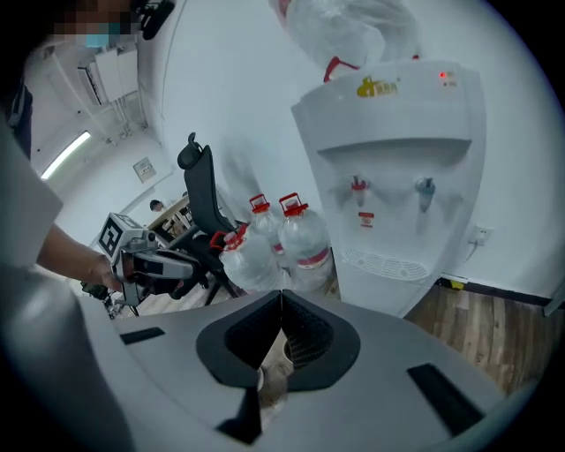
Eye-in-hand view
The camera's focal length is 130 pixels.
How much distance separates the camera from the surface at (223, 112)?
656 millimetres.
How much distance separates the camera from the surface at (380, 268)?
290 millimetres.
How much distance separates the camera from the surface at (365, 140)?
155 millimetres.
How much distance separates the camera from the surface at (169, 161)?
2585 millimetres.
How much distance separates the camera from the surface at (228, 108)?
611 millimetres.
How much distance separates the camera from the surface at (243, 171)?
922 millimetres.
